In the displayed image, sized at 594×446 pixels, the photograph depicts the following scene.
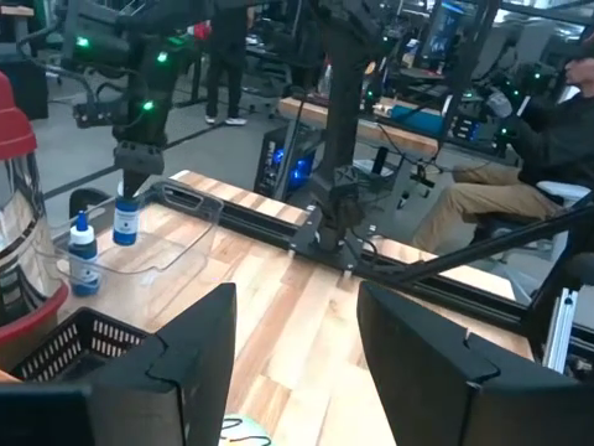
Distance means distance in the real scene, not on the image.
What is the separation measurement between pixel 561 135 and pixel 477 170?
0.38 meters

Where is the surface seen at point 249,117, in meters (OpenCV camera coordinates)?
(-0.612, -1.332, 5.032)

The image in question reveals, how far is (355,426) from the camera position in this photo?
0.46 meters

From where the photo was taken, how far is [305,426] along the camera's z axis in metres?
0.44

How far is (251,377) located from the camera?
48.1cm

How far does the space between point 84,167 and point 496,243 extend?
2927 millimetres

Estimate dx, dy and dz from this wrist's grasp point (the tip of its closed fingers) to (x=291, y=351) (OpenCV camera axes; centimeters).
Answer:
(-1.0, 15.1, 42.5)

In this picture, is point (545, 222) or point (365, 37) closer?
point (365, 37)

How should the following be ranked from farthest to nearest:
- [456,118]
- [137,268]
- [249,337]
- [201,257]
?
[456,118], [201,257], [137,268], [249,337]

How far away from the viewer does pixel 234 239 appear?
75.2 centimetres

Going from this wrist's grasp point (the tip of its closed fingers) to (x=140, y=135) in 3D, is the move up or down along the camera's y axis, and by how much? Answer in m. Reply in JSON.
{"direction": "up", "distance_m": 0.127}

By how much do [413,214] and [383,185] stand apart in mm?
421

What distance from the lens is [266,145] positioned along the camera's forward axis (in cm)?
273.8

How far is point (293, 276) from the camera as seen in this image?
2.264 ft

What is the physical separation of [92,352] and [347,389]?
310 millimetres

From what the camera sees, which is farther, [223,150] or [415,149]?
[223,150]

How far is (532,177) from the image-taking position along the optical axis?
1954 millimetres

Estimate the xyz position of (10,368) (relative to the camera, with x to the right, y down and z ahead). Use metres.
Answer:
(-0.271, 0.138, 0.354)

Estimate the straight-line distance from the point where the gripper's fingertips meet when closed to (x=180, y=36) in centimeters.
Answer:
44.2

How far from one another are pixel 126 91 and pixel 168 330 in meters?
0.46

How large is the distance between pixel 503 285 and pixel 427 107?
4.965 ft

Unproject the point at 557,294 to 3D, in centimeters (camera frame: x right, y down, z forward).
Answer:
(40.1, 11.0, 64.6)

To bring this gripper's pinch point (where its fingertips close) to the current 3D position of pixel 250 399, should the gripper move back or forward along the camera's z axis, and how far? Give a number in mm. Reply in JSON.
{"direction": "forward", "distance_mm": 342}

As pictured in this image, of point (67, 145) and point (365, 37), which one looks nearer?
point (365, 37)

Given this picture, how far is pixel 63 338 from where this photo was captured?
415 mm

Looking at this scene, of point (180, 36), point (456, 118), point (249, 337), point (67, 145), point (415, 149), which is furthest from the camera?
point (67, 145)

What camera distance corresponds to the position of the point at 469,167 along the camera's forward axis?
84.53 inches
